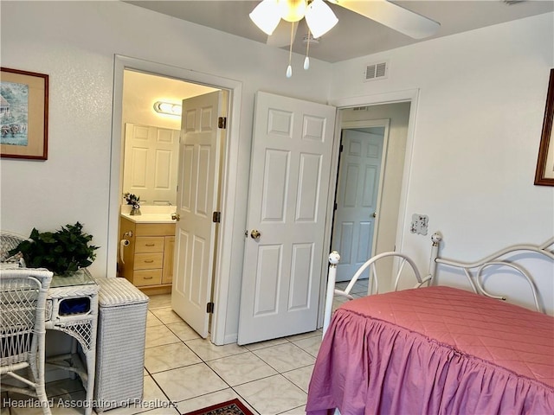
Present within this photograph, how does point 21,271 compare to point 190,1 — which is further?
point 190,1

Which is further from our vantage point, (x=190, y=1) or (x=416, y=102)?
(x=416, y=102)

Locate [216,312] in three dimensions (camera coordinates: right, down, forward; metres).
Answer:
(-0.47, 0.82, 2.95)

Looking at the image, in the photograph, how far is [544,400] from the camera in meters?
1.16

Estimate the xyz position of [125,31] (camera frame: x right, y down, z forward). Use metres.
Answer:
(-0.93, -1.08, 2.31)

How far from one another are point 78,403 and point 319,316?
1.99 metres

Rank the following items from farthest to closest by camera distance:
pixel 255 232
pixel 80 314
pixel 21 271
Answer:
pixel 255 232, pixel 80 314, pixel 21 271

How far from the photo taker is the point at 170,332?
3.13m

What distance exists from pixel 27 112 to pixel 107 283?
3.52 feet

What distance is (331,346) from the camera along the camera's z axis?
5.75ft

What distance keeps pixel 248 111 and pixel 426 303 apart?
1.84 metres

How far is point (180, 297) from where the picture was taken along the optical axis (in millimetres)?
3441

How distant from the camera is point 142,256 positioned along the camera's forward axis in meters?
3.80

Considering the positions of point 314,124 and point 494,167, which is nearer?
point 494,167

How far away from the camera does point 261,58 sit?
9.45 ft

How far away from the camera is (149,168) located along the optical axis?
13.7ft

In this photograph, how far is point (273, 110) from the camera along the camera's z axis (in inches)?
111

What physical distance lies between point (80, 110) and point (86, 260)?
2.90 feet

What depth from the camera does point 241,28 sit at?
257 centimetres

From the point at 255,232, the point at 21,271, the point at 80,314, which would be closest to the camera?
the point at 21,271

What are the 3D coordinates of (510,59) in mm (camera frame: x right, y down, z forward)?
(1334, -849, 2158)

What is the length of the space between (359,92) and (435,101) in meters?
0.70

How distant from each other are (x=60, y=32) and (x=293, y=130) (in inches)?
63.7
